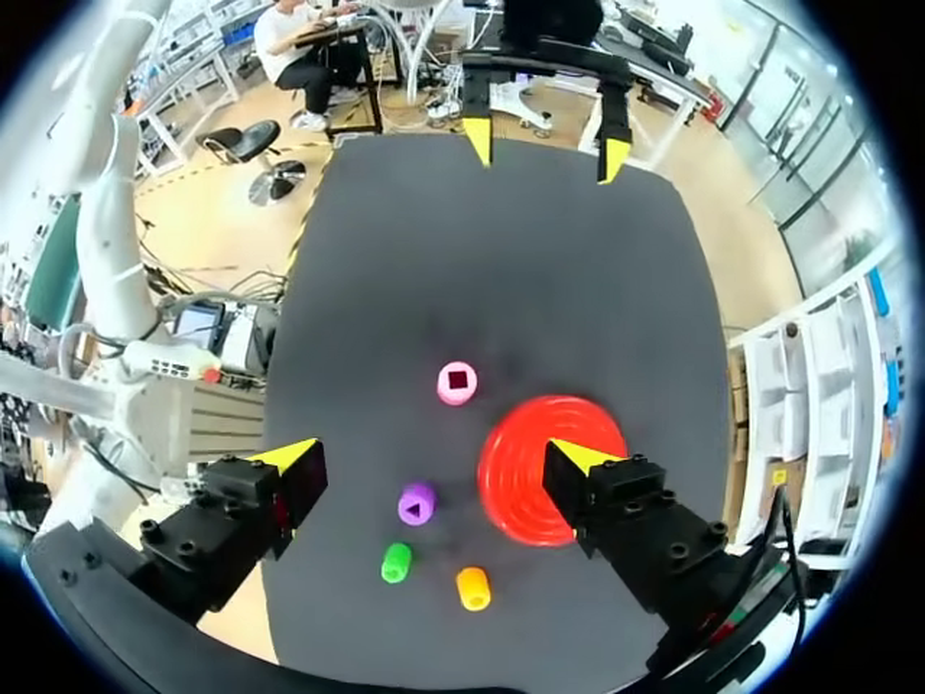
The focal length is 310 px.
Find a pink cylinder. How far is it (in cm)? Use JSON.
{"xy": [457, 379], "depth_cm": 28.5}
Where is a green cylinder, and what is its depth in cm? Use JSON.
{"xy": [396, 563], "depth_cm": 23.4}
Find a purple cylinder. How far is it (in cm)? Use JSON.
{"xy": [419, 499], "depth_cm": 24.4}
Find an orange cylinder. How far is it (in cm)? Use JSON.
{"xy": [473, 586], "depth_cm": 23.4}
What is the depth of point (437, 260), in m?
0.370
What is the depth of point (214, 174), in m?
1.407
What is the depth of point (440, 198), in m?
0.400
